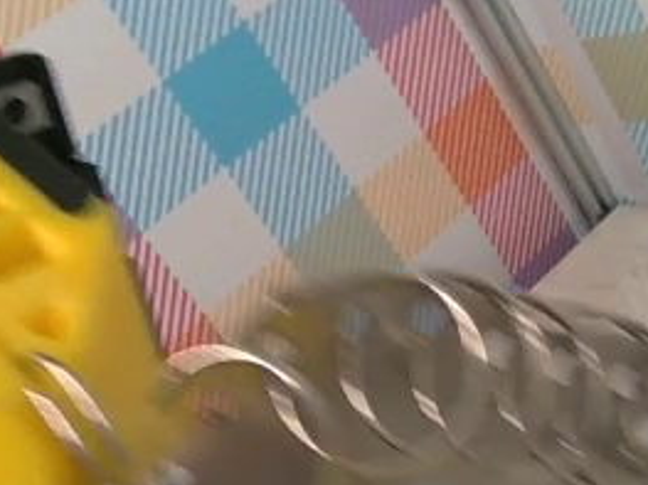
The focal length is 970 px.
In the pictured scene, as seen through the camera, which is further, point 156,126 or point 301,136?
point 301,136

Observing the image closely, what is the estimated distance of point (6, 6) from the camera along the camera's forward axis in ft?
2.407

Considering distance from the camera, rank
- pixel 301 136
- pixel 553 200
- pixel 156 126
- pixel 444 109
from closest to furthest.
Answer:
pixel 156 126 < pixel 301 136 < pixel 444 109 < pixel 553 200

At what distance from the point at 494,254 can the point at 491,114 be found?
0.445 feet

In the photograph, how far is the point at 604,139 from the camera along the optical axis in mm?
908

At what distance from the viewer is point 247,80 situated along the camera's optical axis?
0.817m

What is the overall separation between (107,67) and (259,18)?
13.6 centimetres

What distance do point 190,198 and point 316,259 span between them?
0.416ft

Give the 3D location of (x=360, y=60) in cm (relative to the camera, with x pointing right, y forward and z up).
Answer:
(3.3, 86.0, 16.1)

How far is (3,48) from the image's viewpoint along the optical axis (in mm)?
735

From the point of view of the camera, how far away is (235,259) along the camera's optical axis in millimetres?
822

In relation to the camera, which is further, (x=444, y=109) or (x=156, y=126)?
(x=444, y=109)

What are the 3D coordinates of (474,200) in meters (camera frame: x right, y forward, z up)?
(0.144, 0.922, 0.040)

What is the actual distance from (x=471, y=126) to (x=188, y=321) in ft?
1.067

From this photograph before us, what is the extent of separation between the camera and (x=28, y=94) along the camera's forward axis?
0.615ft

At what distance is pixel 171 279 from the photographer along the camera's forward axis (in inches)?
31.49

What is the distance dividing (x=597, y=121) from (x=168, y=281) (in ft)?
1.388

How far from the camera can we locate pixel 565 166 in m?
0.945

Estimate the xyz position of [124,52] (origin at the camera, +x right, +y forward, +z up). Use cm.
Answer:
(-15.6, 77.2, 14.9)

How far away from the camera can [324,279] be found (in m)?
0.860

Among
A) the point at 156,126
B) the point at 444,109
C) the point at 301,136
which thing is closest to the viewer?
the point at 156,126
